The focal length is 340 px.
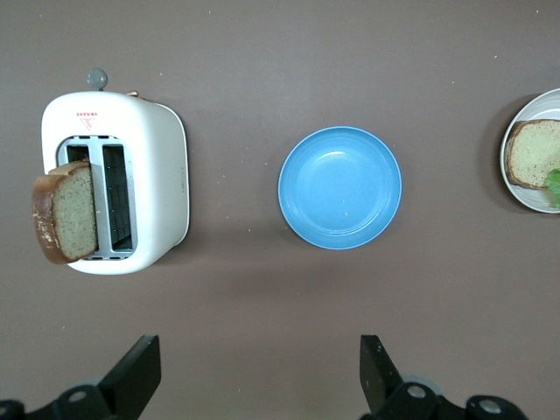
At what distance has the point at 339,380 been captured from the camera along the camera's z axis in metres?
0.626

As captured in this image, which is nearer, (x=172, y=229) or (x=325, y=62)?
(x=172, y=229)

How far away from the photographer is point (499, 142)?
1.818ft

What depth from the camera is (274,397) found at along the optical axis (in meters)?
0.631

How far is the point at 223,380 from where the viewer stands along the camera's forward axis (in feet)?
2.044

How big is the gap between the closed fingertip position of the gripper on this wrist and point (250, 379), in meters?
0.522

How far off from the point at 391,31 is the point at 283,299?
1.547 feet

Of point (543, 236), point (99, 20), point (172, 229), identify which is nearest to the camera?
point (172, 229)

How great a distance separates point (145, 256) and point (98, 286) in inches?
9.49

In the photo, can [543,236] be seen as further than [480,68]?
Yes

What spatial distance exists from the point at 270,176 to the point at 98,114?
0.264 m

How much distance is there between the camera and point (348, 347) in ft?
2.016

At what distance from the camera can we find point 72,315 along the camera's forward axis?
59.6cm

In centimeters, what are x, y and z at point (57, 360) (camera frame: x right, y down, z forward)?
(-41.1, 26.6, 61.1)

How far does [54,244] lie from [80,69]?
324 millimetres

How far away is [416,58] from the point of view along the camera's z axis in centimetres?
53.0

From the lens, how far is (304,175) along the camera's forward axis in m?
0.551

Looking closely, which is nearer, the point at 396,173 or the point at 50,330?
the point at 396,173

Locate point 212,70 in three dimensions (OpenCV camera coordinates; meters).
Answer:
(-0.110, -0.224, 0.527)

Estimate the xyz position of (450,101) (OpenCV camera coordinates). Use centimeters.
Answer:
(26.9, -18.2, 54.2)

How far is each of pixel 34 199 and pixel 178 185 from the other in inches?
7.28

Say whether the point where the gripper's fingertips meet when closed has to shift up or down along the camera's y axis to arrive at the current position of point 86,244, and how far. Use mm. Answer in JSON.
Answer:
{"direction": "up", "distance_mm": 26}

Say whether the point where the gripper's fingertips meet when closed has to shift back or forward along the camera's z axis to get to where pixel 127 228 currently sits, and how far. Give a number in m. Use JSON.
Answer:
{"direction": "forward", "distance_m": 0.273}

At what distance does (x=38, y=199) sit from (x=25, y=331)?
1.348 ft

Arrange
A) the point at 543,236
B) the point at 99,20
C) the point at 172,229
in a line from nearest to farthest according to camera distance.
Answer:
the point at 172,229 < the point at 99,20 < the point at 543,236

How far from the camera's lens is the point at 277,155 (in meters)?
0.553

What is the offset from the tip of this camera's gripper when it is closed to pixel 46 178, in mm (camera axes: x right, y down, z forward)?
(-230, -99, 178)
